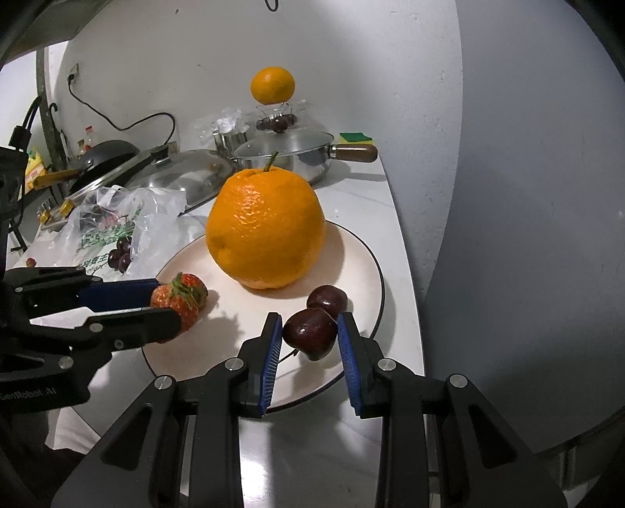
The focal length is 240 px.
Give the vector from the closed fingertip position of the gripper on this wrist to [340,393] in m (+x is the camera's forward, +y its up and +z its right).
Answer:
(0.003, -0.050, 0.018)

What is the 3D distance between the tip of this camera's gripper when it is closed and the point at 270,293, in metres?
0.070

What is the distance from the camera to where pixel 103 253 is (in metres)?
0.297

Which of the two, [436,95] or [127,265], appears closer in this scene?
[127,265]

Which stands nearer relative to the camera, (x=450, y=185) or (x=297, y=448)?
(x=297, y=448)

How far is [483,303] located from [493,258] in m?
0.075

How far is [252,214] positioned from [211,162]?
347 millimetres

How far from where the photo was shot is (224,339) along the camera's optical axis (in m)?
0.161

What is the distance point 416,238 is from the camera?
739 mm

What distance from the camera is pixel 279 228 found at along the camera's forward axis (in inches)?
5.79

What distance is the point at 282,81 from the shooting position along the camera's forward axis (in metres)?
0.392

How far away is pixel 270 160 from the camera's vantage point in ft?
0.531

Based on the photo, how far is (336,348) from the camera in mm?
141

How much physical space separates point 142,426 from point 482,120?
0.457 m

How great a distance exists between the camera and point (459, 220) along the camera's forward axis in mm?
394

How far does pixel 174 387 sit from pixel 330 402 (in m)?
0.098

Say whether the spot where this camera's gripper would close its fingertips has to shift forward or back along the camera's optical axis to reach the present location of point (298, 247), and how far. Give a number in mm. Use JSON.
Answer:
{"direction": "forward", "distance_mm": 26}

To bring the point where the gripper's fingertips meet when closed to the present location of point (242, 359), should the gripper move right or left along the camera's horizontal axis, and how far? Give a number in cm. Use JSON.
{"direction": "left", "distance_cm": 2.6}

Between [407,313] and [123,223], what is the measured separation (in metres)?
0.429

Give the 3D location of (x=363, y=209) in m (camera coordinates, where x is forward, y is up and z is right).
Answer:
(0.300, 0.060, 0.070)

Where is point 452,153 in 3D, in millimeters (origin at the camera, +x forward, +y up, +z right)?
(542, 284, 400)

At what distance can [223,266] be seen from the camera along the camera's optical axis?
0.557 ft

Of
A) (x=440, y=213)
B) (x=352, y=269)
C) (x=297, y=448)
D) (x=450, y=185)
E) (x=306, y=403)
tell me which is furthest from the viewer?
(x=440, y=213)

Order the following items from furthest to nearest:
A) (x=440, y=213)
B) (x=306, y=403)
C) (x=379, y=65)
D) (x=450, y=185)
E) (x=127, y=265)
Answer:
(x=440, y=213)
(x=450, y=185)
(x=379, y=65)
(x=127, y=265)
(x=306, y=403)

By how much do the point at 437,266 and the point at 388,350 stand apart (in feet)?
1.484

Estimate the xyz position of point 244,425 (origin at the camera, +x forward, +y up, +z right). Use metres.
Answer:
(0.118, -0.105, -0.040)

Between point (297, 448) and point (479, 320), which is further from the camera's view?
point (479, 320)
